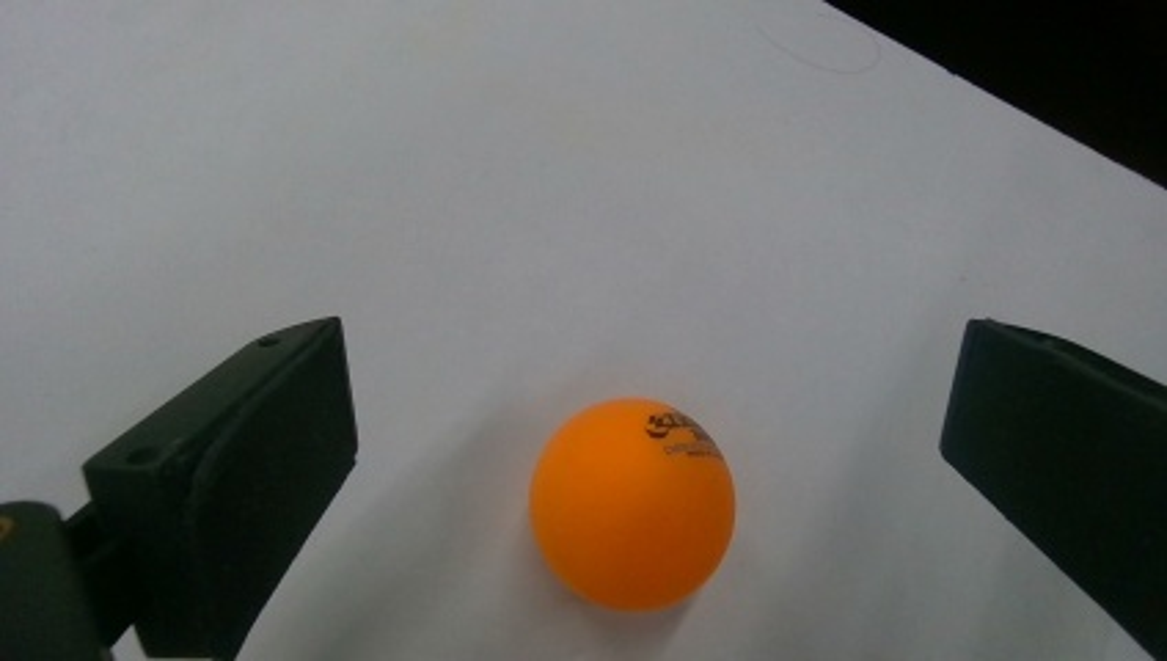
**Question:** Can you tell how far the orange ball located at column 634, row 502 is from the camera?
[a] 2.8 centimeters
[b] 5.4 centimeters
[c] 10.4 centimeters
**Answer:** c

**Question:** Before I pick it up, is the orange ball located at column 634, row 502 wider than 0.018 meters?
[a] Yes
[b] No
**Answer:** a

